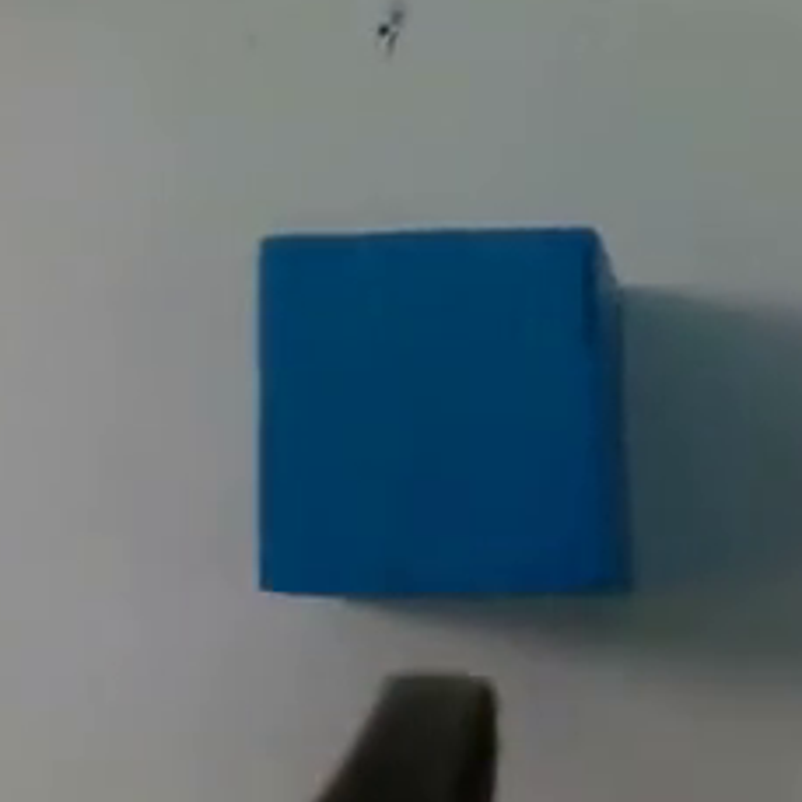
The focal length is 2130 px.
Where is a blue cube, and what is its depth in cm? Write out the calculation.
Position in the image: (436, 358)
Endpoints: (434, 231), (445, 592)
Size in pixels = √((445 − 434)² + (592 − 231)²) = 361 px
True size ≈ 5.1 cm
Distance from the camera = focal length × true size ÷ size in pixels = 2130 × 5.1 ÷ 361 = 30.1 cm
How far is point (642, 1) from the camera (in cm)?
36.0
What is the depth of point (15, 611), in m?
0.348
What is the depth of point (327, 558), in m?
0.295
